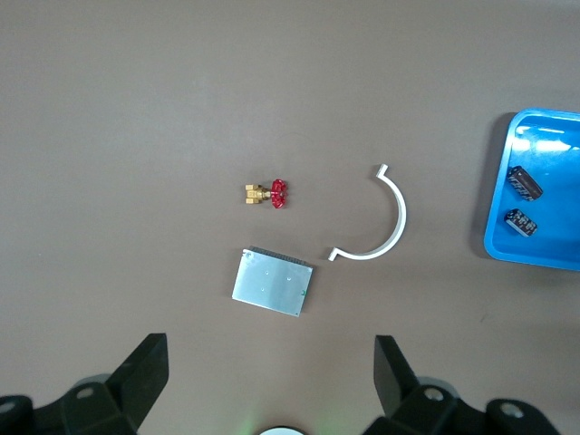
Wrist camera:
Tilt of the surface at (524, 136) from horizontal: 1 degree
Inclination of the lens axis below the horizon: 82 degrees
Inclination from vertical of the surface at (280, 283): 89 degrees
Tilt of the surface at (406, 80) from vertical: 90 degrees
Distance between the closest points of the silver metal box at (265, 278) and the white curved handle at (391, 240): 36 mm
